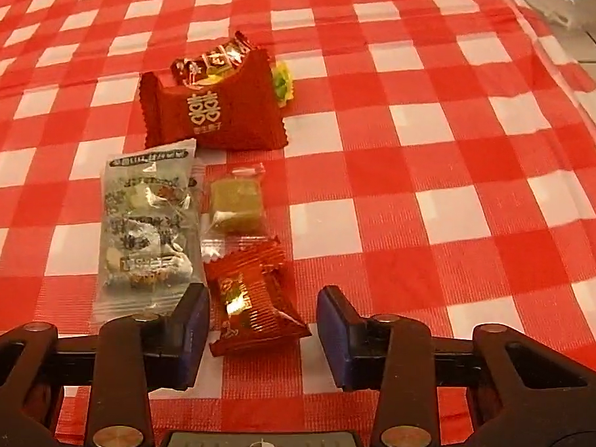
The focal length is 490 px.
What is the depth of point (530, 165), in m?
0.209
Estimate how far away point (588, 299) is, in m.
0.160
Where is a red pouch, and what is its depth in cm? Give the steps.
Location: (256, 310)
Edges: (236, 250), (261, 345)
Span in pixels = √((261 - 236)² + (345 - 250)²) = 98 px
True span ≈ 3.4 cm
Distance = focal length · true span / span in pixels = 490 · 3.4 / 98 = 17.0 cm
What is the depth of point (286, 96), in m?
0.252
